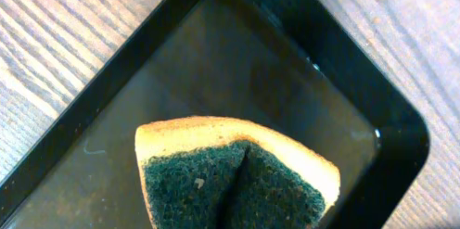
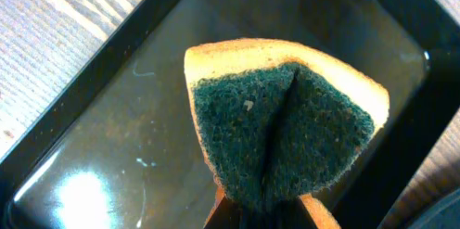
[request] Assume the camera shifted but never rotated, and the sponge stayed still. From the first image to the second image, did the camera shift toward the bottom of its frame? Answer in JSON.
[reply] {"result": "yes"}
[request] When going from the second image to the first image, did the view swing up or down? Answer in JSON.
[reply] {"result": "up"}
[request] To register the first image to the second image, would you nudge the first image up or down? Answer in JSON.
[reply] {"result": "up"}
